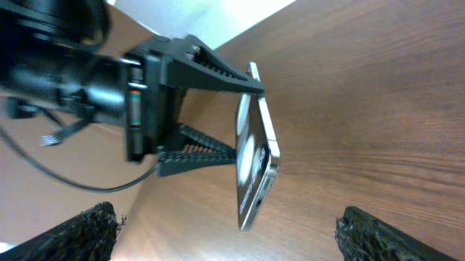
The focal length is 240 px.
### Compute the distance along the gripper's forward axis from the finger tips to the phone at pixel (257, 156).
approximately 5.1cm

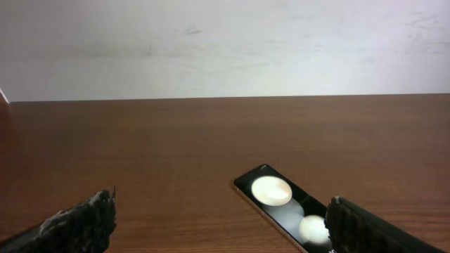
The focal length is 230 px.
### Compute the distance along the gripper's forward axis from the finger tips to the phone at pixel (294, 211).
approximately 14.6cm

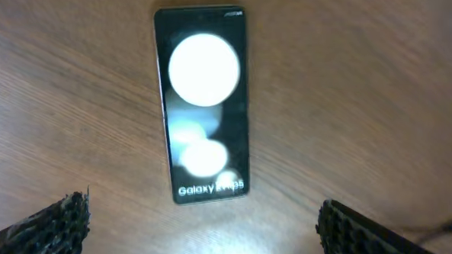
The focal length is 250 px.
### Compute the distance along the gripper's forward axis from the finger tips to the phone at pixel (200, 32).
approximately 12.7cm

